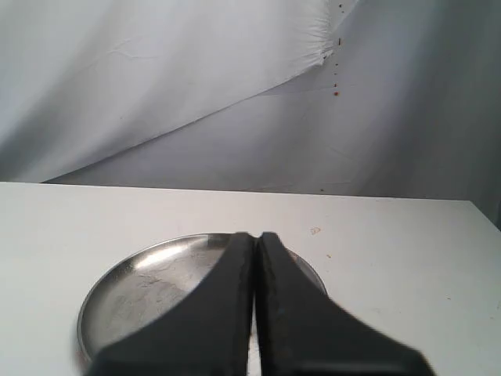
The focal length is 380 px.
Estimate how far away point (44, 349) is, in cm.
37.4
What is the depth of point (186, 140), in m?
0.92
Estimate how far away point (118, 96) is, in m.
0.88
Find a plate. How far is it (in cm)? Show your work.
Position in the image: (149, 287)
Opposite edges: (77, 330), (223, 233)
Size in the image = √((223 − 77)² + (330 − 233)²) = 175 px
Real size ≈ 22.1 cm
Depth = focal length × real size ÷ size in the image = 380 × 22.1 ÷ 175 = 48.0 cm
